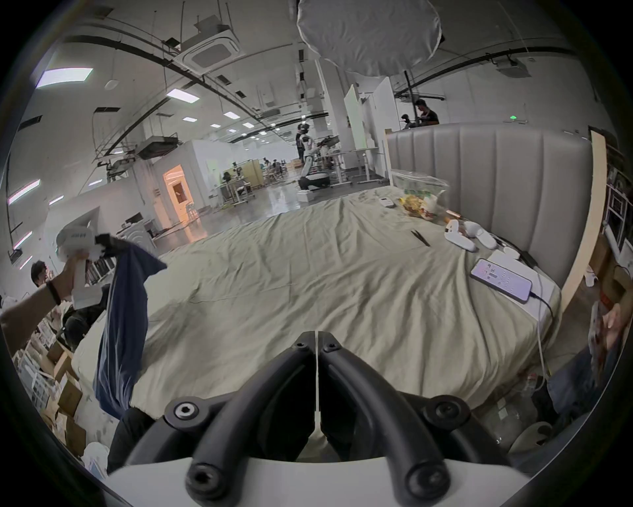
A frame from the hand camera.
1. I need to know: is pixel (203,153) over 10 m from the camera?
No.
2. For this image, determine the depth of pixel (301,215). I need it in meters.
Approx. 1.01 m.
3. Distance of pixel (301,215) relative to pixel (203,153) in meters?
Approx. 7.09 m.
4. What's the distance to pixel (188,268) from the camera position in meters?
Approx. 0.77 m.
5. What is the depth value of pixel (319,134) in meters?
Approx. 6.05 m.
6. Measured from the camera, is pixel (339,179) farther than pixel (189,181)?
No.
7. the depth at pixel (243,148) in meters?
Approx. 6.17 m.
